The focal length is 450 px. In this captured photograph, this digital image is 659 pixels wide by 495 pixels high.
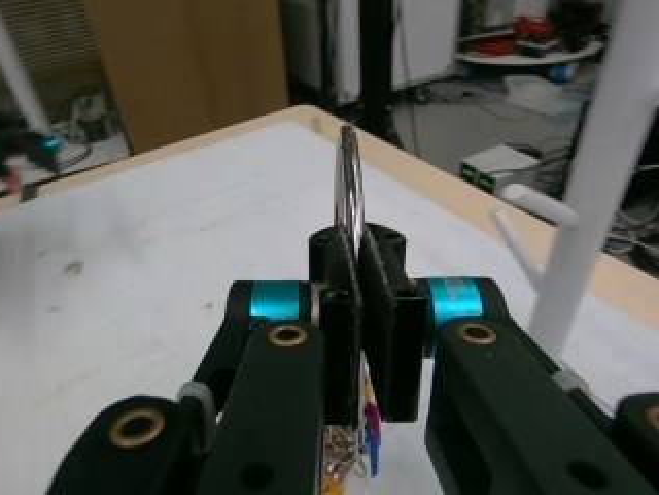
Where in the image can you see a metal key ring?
(349, 190)

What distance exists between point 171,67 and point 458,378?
1.96 meters

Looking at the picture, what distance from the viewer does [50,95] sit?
7.323 ft

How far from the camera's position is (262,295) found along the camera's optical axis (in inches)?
3.63

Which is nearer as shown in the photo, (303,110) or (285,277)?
(285,277)

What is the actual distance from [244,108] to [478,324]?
2049mm

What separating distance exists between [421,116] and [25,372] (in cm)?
227.8

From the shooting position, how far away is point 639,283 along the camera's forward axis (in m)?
0.39

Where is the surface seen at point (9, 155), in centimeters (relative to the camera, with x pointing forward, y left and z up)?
(35.8, 26.8, 7.7)

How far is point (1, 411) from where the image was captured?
0.958 feet

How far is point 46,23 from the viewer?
2.12 metres

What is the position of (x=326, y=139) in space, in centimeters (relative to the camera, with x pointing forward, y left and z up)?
(60.6, 0.5, 14.6)

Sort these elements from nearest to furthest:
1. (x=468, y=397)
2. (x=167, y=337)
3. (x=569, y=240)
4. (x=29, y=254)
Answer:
(x=468, y=397)
(x=569, y=240)
(x=167, y=337)
(x=29, y=254)

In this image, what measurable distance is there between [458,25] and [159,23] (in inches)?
61.68

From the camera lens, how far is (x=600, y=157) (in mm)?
178

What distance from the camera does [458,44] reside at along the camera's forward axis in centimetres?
256.5

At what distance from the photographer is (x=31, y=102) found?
1.88m

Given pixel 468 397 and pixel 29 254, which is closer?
pixel 468 397
